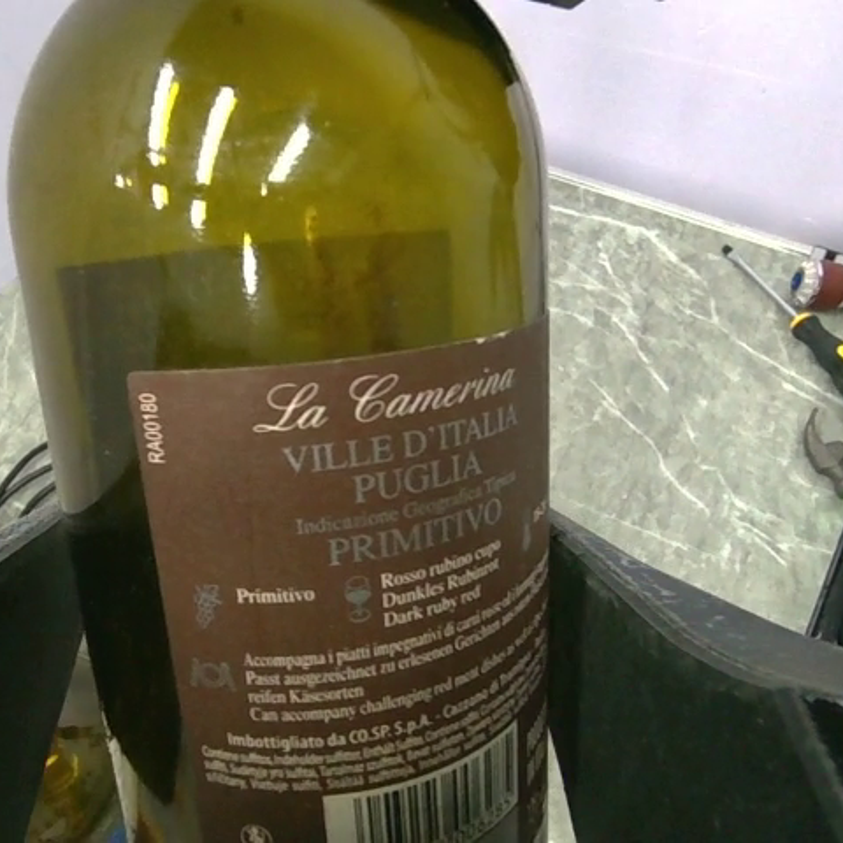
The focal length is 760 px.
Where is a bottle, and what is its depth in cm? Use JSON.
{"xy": [280, 174], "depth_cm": 8.2}
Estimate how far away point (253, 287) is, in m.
0.083
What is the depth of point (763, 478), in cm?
52.3
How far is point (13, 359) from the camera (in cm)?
65.9
